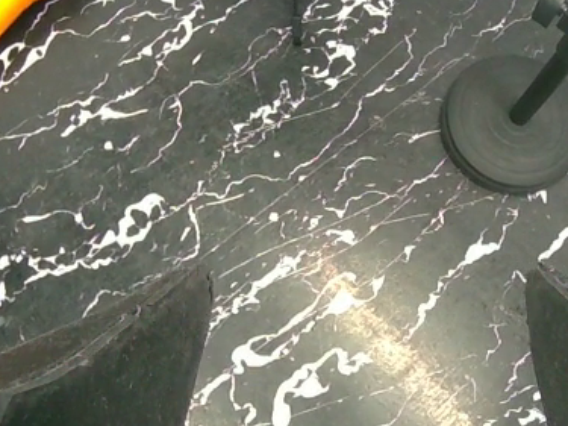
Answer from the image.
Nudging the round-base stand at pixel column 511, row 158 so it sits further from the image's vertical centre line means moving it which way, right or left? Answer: right
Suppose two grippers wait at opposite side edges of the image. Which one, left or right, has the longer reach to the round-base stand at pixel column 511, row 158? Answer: left
